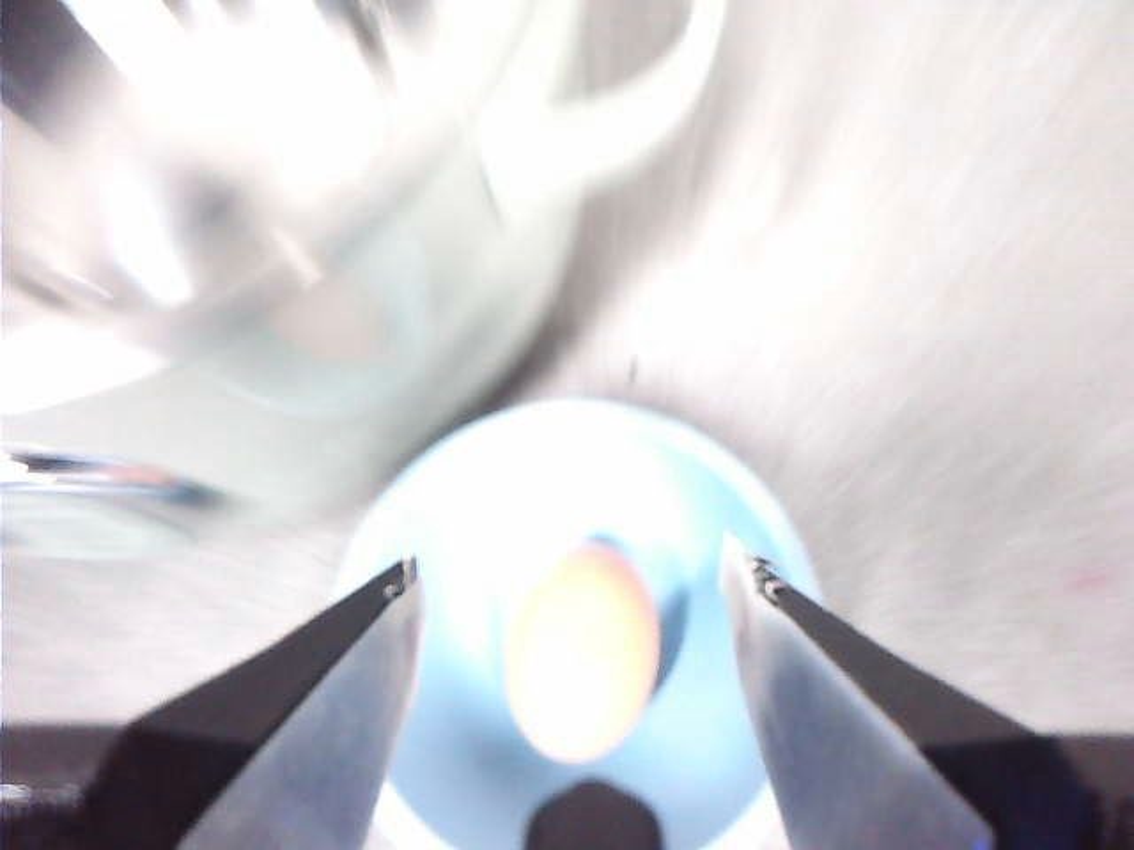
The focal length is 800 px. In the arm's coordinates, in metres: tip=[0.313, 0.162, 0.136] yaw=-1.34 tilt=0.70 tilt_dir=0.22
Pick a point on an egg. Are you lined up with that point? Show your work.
Egg: at (585, 652)
Going straight down, the gripper lands at: (575, 619)
Error right in the picture ≈ 0.003 m
Error up in the picture ≈ -0.008 m
Picture right, in the arm's axes = (cos(yaw), sin(yaw)) = (cos(-1.34), sin(-1.34)) = (0.229, -0.973)
Picture up, in the arm's axes = (-sin(yaw), cos(yaw)) = (0.973, 0.229)
Move = error right * picture right + error up * picture up = 0.003 * (0.229, -0.973) + (-0.008) * (0.973, 0.229) = (-0.007, -0.005) m
Goal = tip + move = (0.313, 0.162) + (-0.007, -0.005) = (0.306, 0.157) m
Distance to move = sqrt((-0.007)^2 + (-0.005)^2) = 0.009 m
Lined up (within 0.02 m)? 0.009 < 0.02, so yes
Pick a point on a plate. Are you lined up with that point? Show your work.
Plate: at (443, 514)
Going straight down, the gripper lands at: (575, 619)
Error right in the picture ≈ -0.037 m
Error up in the picture ≈ 0.028 m
Picture right, in the arm's axes = (cos(yaw), sin(yaw)) = (cos(-1.34), sin(-1.34)) = (0.229, -0.973)
Picture up, in the arm's axes = (-sin(yaw), cos(yaw)) = (0.973, 0.229)
Move = error right * picture right + error up * picture up = -0.037 * (0.229, -0.973) + 0.028 * (0.973, 0.229) = (0.019, 0.042) m
Goal = tip + move = (0.313, 0.162) + (0.019, 0.042) = (0.332, 0.204) m
Distance to move = sqrt(0.019^2 + 0.042^2) = 0.046 m
Lined up (within 0.02 m)? 0.046 >= 0.02, so no
